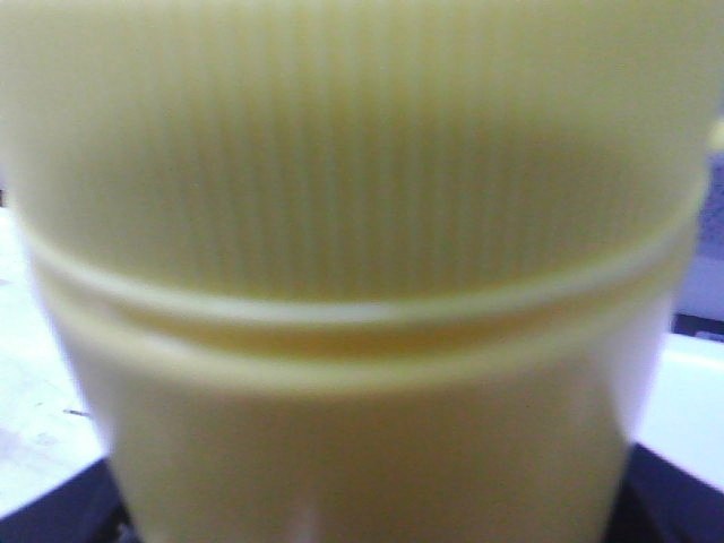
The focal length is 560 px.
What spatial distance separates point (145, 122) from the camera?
140 mm

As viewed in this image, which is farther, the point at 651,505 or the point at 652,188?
the point at 652,188

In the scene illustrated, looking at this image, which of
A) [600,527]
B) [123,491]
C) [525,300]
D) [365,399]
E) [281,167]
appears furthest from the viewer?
[525,300]

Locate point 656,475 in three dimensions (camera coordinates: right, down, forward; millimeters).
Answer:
(37, 27, 70)

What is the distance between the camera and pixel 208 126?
0.136 m

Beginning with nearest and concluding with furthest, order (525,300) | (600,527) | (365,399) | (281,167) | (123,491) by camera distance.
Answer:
1. (600,527)
2. (123,491)
3. (365,399)
4. (281,167)
5. (525,300)

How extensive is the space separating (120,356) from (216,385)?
32 mm

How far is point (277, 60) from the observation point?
0.125m

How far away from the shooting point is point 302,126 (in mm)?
131

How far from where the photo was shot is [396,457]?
100 millimetres

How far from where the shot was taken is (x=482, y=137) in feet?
0.441

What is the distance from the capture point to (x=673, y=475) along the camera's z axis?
66mm

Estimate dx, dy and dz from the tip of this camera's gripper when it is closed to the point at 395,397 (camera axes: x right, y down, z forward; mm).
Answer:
(5, -3, 1)

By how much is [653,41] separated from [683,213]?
0.196ft

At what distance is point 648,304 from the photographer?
15.6 cm

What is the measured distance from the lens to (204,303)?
15.8 cm

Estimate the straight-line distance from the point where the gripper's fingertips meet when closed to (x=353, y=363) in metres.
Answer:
0.025

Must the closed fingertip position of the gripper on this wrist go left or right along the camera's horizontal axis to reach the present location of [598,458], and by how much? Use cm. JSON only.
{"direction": "right", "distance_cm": 3.0}

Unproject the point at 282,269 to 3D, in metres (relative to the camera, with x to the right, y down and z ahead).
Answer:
(-0.020, 0.003, 0.148)

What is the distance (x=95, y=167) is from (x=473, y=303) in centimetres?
10.9

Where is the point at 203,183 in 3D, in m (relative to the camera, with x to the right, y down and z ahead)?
(-0.040, -0.019, 0.143)

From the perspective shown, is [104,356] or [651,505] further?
[104,356]

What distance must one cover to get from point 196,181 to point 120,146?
0.073 ft

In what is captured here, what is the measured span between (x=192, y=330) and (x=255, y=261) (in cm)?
2.7

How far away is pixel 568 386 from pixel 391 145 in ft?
0.247

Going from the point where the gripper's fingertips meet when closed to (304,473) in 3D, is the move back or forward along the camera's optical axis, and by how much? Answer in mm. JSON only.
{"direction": "back", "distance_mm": 44}
